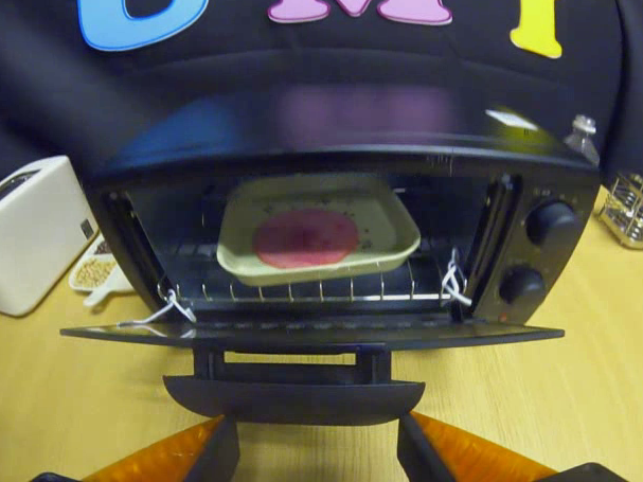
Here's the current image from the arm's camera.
the toaster oven at pixel [325, 227] range from camera (inches): 10.8
distance camera to the white toaster at pixel [20, 233] (inches): 11.7
camera depth of the small bottle at pixel [583, 138] (inches): 13.4
the spot at pixel [61, 230] vs the spot at pixel [22, 318] nearer: spot at pixel [22, 318]
